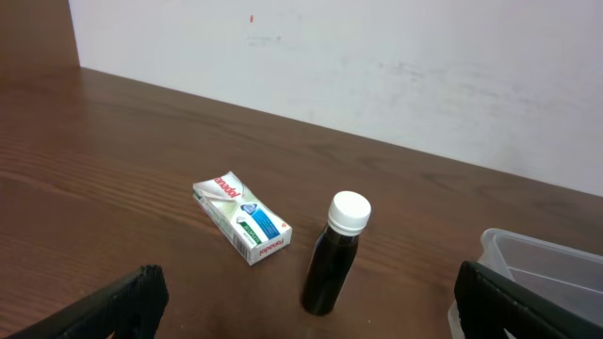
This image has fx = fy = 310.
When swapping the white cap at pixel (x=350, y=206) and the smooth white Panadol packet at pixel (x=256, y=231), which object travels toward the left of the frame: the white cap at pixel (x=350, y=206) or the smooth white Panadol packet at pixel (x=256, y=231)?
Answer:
The white cap
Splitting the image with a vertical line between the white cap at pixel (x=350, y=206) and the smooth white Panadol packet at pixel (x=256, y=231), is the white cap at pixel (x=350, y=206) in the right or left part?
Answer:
Right
